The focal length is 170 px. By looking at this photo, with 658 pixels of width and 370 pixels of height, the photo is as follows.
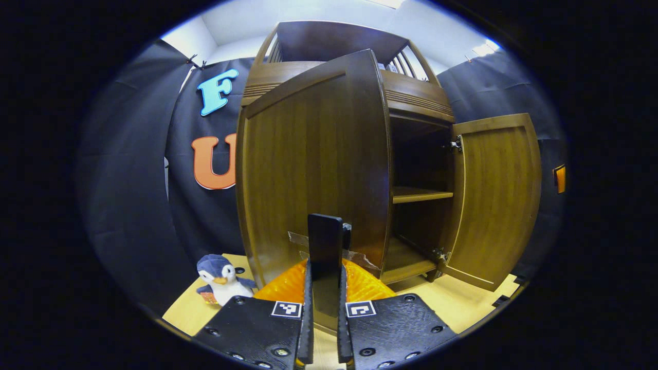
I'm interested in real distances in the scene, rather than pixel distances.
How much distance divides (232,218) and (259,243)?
1.678 feet

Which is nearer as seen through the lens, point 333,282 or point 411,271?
point 333,282

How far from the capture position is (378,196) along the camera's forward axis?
12.1 cm

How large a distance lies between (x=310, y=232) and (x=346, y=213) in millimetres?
41

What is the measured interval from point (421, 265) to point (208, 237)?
943 millimetres

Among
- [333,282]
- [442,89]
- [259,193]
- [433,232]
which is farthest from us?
[433,232]

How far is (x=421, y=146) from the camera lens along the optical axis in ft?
1.58

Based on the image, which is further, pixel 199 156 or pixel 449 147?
pixel 199 156

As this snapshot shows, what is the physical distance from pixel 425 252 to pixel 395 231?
0.23 meters

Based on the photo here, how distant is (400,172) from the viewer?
631 millimetres

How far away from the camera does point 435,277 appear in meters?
0.40

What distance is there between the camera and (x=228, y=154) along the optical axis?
2.120 ft

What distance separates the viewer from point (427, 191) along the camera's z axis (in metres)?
0.40

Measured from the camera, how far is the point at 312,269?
0.11 m

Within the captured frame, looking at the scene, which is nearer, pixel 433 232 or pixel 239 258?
pixel 433 232

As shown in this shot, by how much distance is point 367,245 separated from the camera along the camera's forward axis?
12.9 centimetres

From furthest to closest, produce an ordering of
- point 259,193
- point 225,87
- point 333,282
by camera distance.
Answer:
1. point 225,87
2. point 259,193
3. point 333,282

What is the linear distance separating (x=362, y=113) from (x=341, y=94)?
34mm

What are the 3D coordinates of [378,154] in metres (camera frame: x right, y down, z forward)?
(0.039, -0.028, 0.118)

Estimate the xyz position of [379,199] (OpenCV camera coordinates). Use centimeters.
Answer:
(4.0, 1.0, 12.1)

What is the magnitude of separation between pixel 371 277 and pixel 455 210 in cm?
39.9

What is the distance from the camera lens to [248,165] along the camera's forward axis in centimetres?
26.5

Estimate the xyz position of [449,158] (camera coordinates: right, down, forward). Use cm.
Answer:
(33.7, -9.0, 35.4)
